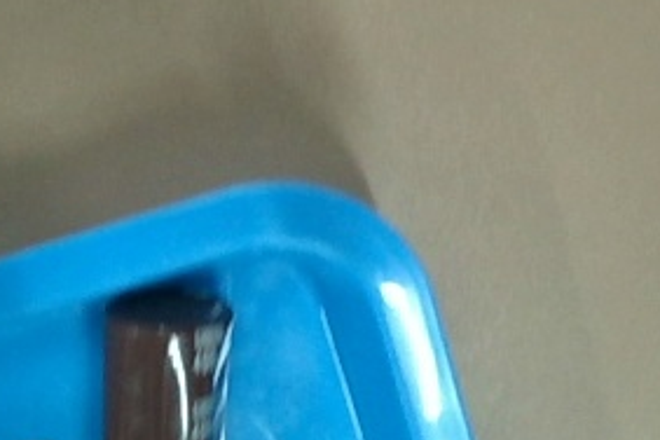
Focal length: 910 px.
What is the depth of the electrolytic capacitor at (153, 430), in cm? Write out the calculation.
True size ≈ 2.7 cm
Edge pixels: (104, 428), (223, 434)
Size in pixels = √((223 - 104)² + (434 - 428)²) = 119 px
Distance = focal length × true size / size in pixels = 910 × 2.7 / 119 = 20.6 cm
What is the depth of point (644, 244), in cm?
23.6
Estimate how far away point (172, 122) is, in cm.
21.6
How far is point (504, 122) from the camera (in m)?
0.225
